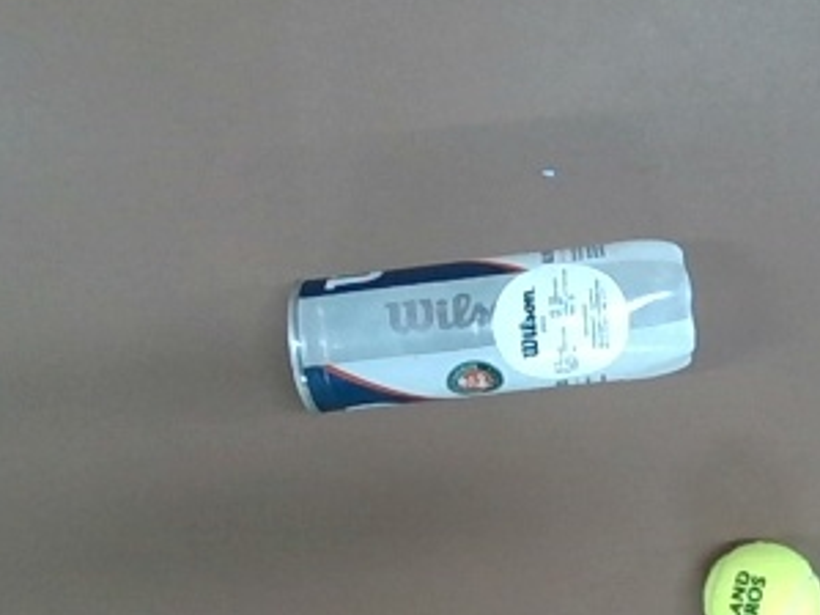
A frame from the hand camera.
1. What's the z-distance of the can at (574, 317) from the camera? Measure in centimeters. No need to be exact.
55 cm
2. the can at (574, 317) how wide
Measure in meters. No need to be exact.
0.07 m
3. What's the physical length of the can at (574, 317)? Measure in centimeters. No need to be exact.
21 cm
